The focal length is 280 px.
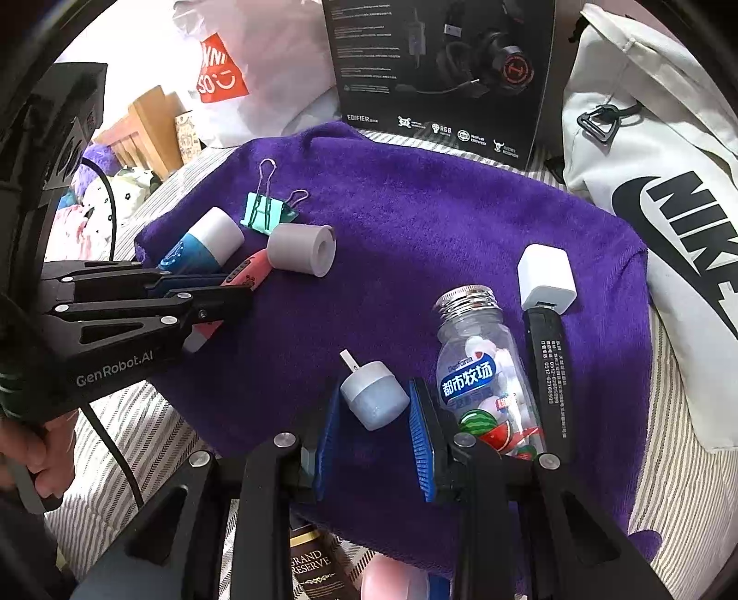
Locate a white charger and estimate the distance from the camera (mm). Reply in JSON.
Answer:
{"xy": [547, 277], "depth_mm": 121}

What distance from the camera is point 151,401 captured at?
135 mm

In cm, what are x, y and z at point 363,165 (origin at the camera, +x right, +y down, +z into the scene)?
(-0.9, -11.0, 19.1)

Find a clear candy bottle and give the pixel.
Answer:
(485, 369)

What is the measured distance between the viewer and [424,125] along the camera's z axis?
9.13 inches

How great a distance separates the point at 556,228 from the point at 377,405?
15.4 centimetres

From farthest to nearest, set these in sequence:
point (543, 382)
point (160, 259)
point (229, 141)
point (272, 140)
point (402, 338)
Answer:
1. point (229, 141)
2. point (272, 140)
3. point (160, 259)
4. point (402, 338)
5. point (543, 382)

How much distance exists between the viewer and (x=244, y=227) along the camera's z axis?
0.639ft

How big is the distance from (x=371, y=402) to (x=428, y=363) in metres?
0.04

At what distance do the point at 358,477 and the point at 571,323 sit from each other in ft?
0.45

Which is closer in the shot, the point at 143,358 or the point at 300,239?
the point at 143,358

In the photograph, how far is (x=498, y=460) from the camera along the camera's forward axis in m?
0.06

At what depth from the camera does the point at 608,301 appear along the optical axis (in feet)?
0.41

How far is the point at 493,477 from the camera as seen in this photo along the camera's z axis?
0.06m

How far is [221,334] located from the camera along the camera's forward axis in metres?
0.15

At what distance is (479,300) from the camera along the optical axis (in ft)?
0.37

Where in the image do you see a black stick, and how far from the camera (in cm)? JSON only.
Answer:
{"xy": [549, 360], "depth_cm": 11.4}

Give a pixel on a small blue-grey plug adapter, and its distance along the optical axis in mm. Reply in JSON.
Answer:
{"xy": [376, 397], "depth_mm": 107}

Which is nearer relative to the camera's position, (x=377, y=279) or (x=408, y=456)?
(x=408, y=456)

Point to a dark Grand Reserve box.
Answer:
(312,563)

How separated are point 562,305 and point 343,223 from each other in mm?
144

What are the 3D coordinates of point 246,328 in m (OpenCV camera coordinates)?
(-0.073, 0.008, 0.151)
